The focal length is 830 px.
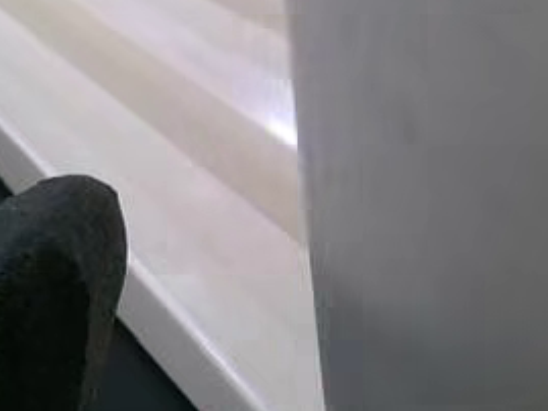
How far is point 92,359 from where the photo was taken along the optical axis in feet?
0.306

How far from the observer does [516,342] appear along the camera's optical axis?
71mm

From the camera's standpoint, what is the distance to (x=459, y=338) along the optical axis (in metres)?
0.072

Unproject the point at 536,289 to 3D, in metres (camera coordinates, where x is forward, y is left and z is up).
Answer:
(0.068, -0.021, -0.007)

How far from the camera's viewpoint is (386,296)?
0.242 feet

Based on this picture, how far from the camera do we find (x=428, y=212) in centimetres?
6.6

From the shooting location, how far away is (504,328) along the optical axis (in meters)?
0.070

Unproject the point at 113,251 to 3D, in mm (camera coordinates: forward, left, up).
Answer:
(98, 19, -5)

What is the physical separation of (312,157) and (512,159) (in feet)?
0.062

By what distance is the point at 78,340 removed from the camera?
88mm

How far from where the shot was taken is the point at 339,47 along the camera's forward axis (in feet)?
0.209

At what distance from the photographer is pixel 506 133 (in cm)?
6.0

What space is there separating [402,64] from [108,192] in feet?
0.167

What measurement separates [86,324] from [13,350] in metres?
0.017

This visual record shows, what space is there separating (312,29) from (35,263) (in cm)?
3.3

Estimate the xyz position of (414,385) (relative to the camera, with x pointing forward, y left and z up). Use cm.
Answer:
(7.8, -1.3, -1.6)
